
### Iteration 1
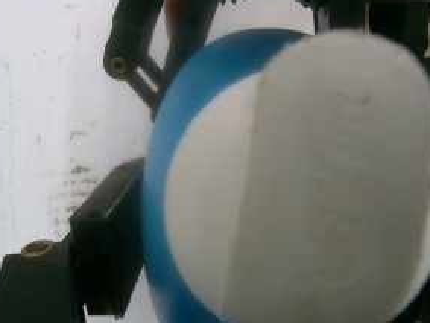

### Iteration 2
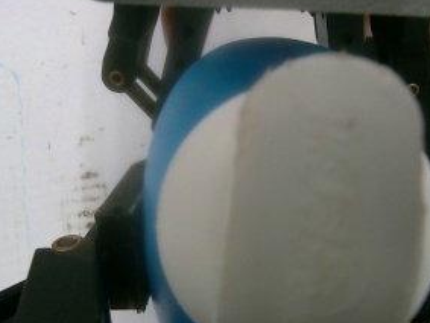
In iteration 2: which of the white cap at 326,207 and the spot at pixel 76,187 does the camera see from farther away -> the spot at pixel 76,187

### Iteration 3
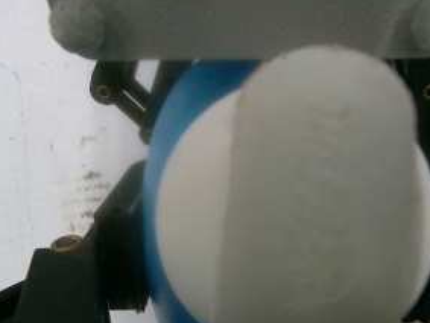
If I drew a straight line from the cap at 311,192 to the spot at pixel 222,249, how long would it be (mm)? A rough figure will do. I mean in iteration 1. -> 19 mm
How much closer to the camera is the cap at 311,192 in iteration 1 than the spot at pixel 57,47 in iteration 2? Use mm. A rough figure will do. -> 260 mm
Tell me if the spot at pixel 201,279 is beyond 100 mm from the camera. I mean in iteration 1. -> no
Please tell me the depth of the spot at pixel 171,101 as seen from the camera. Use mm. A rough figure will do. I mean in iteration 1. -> 85 mm
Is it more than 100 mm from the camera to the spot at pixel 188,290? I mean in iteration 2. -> no
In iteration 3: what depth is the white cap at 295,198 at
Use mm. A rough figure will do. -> 56 mm
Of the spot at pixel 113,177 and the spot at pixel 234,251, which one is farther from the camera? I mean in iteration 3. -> the spot at pixel 113,177
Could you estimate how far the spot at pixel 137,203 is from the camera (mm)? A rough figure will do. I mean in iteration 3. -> 81 mm
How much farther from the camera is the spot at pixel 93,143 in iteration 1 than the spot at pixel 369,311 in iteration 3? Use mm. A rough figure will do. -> 243 mm
